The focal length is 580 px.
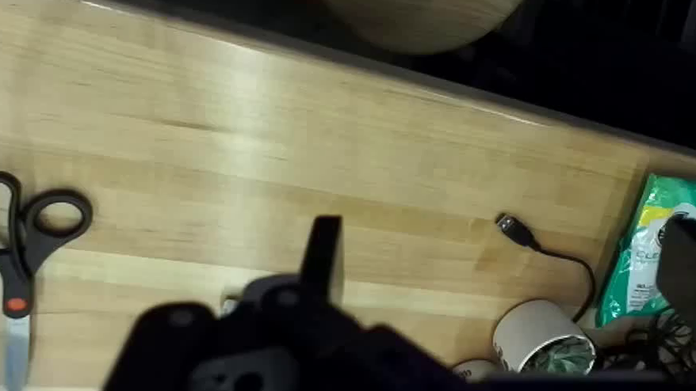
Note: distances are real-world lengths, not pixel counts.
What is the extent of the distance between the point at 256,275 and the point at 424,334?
17.5cm

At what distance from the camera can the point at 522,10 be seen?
1.591 metres

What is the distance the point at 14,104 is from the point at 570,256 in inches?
18.04

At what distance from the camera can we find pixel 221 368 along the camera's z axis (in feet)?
0.357

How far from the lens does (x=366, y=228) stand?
0.468 m

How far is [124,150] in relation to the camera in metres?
0.396

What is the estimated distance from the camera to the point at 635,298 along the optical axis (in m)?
0.563

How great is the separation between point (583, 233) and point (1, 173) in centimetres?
46.3

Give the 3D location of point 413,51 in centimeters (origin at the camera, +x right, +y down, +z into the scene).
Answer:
(9.3, -20.4, 81.2)

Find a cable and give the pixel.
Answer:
(519, 231)

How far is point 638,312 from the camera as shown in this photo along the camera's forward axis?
577 mm

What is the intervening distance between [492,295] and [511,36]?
124.9cm

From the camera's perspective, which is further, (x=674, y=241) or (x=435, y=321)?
(x=435, y=321)

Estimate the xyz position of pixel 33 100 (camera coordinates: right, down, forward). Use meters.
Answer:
(-0.190, -0.058, 0.369)

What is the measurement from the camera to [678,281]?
144 mm

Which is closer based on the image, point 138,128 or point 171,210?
point 138,128

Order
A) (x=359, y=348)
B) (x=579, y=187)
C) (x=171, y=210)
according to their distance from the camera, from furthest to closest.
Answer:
(x=579, y=187) → (x=171, y=210) → (x=359, y=348)

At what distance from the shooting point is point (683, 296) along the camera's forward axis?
14.2 cm
